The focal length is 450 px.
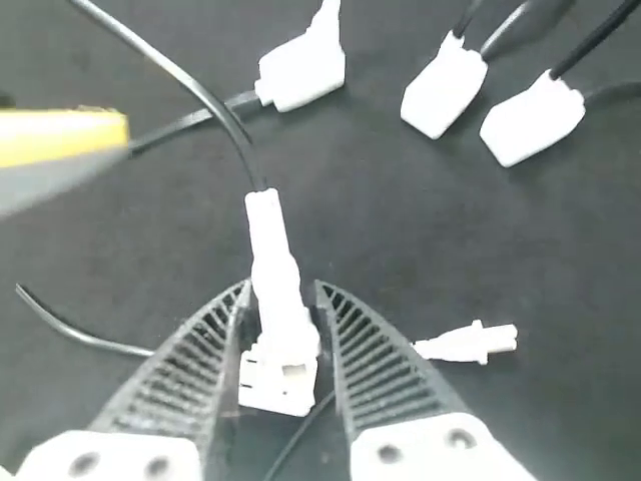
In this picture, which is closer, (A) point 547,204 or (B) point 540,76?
(A) point 547,204

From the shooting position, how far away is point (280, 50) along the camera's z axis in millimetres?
284

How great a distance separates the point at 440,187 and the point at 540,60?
11.2cm

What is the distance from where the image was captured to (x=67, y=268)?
26.8cm

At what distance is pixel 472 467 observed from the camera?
0.233ft

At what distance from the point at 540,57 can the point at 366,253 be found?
173mm

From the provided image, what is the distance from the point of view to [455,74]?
0.263 m

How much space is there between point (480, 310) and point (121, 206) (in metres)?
0.216

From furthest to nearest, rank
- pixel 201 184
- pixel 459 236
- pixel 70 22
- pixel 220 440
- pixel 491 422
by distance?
pixel 70 22
pixel 201 184
pixel 459 236
pixel 491 422
pixel 220 440

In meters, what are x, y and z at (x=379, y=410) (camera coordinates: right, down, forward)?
(0.012, 0.033, 0.085)

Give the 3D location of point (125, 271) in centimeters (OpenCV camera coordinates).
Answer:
(-10.9, 2.2, 26.4)

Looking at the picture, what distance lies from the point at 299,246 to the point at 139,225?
0.321ft

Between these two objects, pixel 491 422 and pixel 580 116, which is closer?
pixel 491 422

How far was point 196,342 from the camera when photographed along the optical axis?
4.08 inches

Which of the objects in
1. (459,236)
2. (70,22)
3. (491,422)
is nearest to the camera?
(491,422)

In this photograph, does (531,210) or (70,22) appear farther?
(70,22)

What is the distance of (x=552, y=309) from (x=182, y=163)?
22.8cm

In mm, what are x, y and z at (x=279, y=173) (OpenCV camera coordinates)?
(-21, -37, 278)

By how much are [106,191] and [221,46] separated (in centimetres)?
12.6

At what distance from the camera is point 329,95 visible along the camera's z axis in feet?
0.966

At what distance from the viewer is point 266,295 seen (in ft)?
0.412

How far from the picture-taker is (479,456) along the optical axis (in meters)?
0.073

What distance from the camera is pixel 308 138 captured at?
285mm
